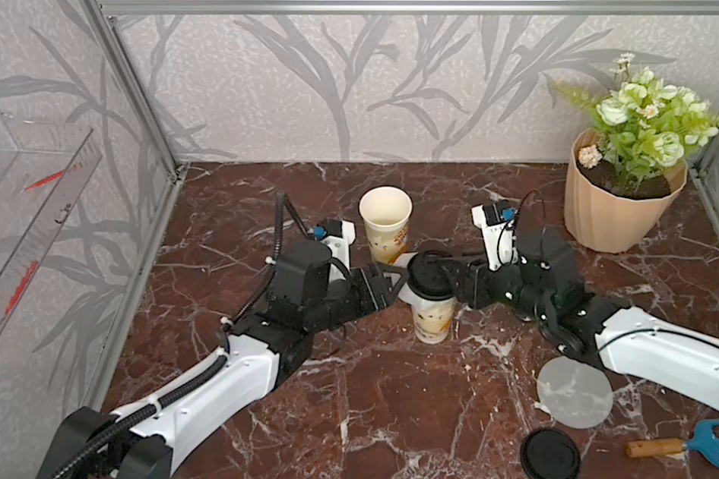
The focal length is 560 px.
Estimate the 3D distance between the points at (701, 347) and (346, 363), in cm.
57.1
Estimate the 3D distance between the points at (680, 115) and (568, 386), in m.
0.469
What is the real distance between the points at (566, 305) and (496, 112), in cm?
60.2
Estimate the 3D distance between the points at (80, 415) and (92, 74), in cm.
73.8
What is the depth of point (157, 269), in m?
1.063
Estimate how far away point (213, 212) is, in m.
1.155
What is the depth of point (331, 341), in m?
0.962
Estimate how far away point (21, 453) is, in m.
0.811
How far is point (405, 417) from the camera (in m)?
0.878
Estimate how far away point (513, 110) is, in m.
1.173
